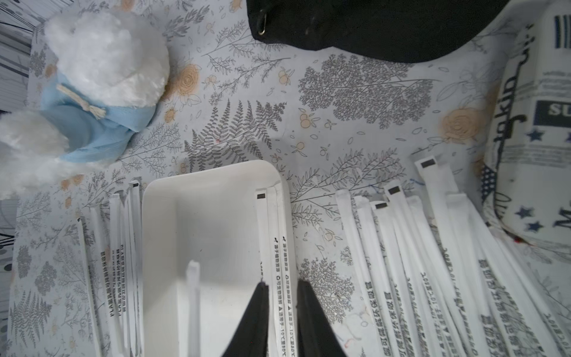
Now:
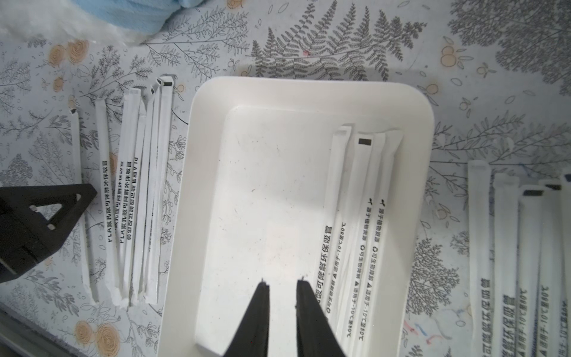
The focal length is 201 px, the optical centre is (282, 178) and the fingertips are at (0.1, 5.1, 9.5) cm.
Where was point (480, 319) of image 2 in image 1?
[373, 317]
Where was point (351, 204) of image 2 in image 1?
[264, 245]
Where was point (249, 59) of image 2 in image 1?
[184, 154]
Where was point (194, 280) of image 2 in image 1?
[170, 334]
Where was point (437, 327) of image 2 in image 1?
[349, 332]
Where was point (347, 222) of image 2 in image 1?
[263, 260]
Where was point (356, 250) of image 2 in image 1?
[274, 281]
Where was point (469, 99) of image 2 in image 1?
[324, 146]
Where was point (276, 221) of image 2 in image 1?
[219, 270]
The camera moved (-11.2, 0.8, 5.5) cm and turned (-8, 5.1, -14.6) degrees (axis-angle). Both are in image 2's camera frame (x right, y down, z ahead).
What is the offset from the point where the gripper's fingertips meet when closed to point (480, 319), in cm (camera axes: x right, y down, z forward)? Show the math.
In image 1: (373, 317)
Lens distortion: small
Corrected for the turn = (373, 317) rotated by (8, -5.1, 14.6) degrees = (316, 290)
Disparity in x = 316 − 480 = -164 px
Pixels from centre = 316 − 282 = 34 px
Depth = (focal length × move right − pixels from centre × move ahead) ÷ disparity = (201 × (-11.2) − 34 × 5.5) ÷ (-164) = (-2251.2 − 187) ÷ (-164) = -2438.2 ÷ (-164) = 14.9 cm
Right of the camera ≈ 14.7 cm
Down from the camera ≈ 9.8 cm
Offset = (right, down, depth) − fingertips = (14.7, 9.8, 14.9) − (0.1, 5.1, 9.5) = (14.6, 4.7, 5.4) cm
Between the fingers? no
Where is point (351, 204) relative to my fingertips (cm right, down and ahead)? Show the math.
In image 1: (264, 245)
Lens distortion: small
Corrected for the turn = (264, 245) rotated by (8, -5.1, 14.6) degrees = (234, 207)
Disparity in x = 234 − 351 = -117 px
Pixels from centre = 234 − 282 = -48 px
Depth = (focal length × move right − pixels from centre × move ahead) ÷ disparity = (201 × (-11.2) − (-48) × 5.5) ÷ (-117) = (-2251.2 − (-264)) ÷ (-117) = -1987.2 ÷ (-117) = 17.0 cm
Right of the camera ≈ 5.8 cm
Down from the camera ≈ 2.0 cm
Offset = (right, down, depth) − fingertips = (5.8, 2.0, 17.0) − (0.1, 5.1, 9.5) = (5.7, -3.1, 7.5) cm
Between the fingers? no
